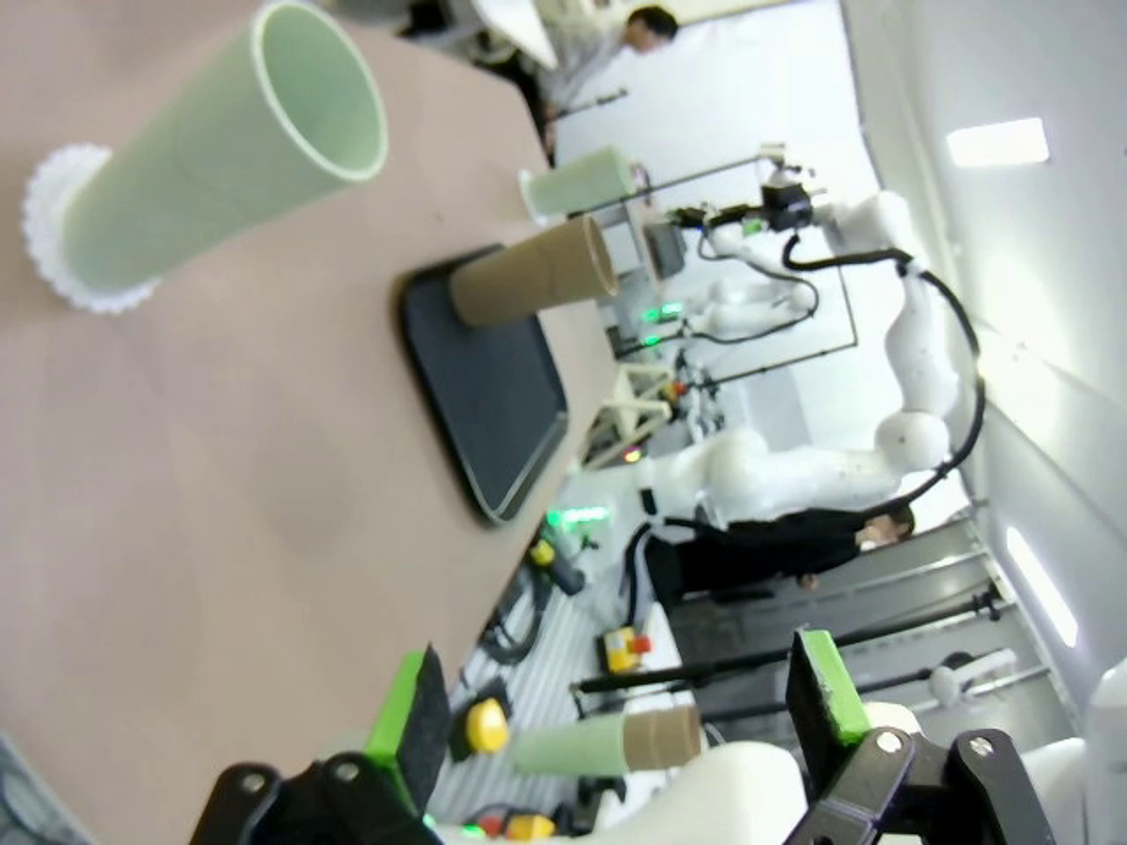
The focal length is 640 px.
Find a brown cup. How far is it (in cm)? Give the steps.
Position in the image: (557, 268)
Edge pixels: (523, 242), (539, 308)
Size in pixels = √((539 − 523)² + (308 − 242)²) = 68 px
Actual size ≈ 6.8 cm
Distance = focal length × actual size / size in pixels = 640 × 6.8 / 68 = 64.0 cm
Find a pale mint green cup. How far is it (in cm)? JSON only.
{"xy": [275, 127], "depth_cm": 19.2}
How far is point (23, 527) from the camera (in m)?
0.202
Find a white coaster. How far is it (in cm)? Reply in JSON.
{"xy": [67, 168], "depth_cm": 24.2}
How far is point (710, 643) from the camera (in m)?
3.726
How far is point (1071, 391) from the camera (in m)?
2.349
